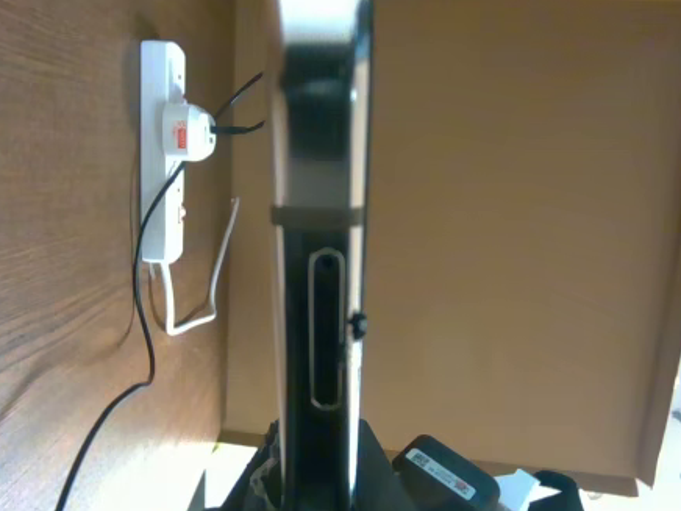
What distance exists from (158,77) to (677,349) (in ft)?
2.957

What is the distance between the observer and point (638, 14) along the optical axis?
80.2 cm

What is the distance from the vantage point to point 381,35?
814 millimetres

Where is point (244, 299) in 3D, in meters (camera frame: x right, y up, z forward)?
(-0.173, -0.079, 0.908)

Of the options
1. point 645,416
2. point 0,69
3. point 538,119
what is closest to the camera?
point 0,69

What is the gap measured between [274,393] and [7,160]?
74.0 centimetres

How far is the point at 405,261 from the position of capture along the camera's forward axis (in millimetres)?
870

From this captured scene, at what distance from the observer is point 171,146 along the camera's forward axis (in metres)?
0.456

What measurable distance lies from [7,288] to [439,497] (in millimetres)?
259

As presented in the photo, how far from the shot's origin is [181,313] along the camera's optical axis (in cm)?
63.7

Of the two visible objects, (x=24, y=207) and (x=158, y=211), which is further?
(x=158, y=211)

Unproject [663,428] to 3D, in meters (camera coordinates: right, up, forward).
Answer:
(0.566, -0.305, 0.888)

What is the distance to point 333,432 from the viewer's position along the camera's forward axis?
6.5 cm

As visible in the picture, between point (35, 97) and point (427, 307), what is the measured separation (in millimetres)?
695

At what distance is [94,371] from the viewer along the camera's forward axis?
402mm

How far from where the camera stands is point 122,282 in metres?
0.444

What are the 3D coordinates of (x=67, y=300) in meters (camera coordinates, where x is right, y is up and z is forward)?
(-0.194, -0.032, 0.354)

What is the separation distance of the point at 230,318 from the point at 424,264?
0.359 metres

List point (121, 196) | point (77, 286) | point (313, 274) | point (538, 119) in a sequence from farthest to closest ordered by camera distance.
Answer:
point (538, 119), point (121, 196), point (77, 286), point (313, 274)

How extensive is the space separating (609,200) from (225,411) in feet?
2.549

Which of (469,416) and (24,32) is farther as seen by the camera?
(469,416)

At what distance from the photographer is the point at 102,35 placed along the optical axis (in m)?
0.384

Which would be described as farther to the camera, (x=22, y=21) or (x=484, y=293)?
(x=484, y=293)
